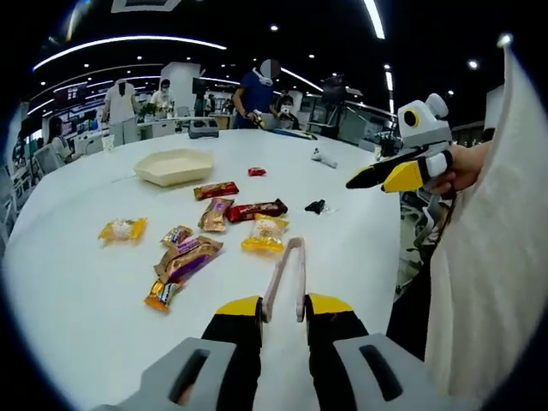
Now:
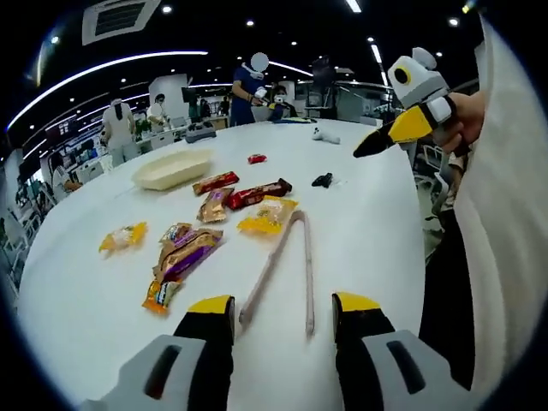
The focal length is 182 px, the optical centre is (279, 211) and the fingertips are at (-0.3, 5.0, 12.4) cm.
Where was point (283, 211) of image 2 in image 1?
[277, 231]
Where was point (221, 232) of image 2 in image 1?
[221, 244]
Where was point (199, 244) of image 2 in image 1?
[201, 252]
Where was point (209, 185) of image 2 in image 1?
[210, 192]
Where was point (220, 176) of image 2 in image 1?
[221, 185]
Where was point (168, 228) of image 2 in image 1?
[169, 229]
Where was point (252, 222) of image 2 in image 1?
[250, 239]
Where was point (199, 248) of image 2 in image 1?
[201, 256]
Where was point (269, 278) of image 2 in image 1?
[274, 296]
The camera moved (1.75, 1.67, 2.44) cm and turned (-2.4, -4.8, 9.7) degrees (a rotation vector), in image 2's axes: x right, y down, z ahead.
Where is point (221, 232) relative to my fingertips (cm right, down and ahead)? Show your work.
Match in image 1: (221, 244)
Lens distortion: small
Corrected for the turn = (221, 244) rotated by (2.4, 4.8, -9.7) degrees = (243, 243)
Parallax in x = 243 - 221 = 22 px
Pixels from centre = 243 - 279 = -36 px
Depth = (focal length · move right - pixels from centre · move ahead) / parallax = (182 · 1.75 - (-36) · 2.44) / 22 = (318.5 - (-87.84)) / 22 = 406.34 / 22 = 18.5 cm
Right of the camera ≈ -6.2 cm
Down from the camera ≈ 2.2 cm
From the fingertips = (right, down, depth) - fingertips = (-6.2, 2.2, 18.5) - (-0.3, 5.0, 12.4) = (-5.9, -2.8, 6.1) cm
Between the fingers? no
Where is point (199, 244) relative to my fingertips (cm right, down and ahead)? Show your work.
Match in image 1: (201, 252)
Lens distortion: small
Corrected for the turn = (201, 252) rotated by (2.4, 4.8, -9.7) degrees = (226, 254)
Parallax in x = 226 - 199 = 27 px
Pixels from centre = 226 - 279 = -53 px
Depth = (focal length · move right - pixels from centre · move ahead) / parallax = (182 · 1.75 - (-53) · 2.44) / 27 = (318.5 - (-129.32)) / 27 = 447.82 / 27 = 16.6 cm
Right of the camera ≈ -7.9 cm
Down from the camera ≈ 3.3 cm
From the fingertips = (right, down, depth) - fingertips = (-7.9, 3.3, 16.6) - (-0.3, 5.0, 12.4) = (-7.6, -1.7, 4.2) cm
Between the fingers? no
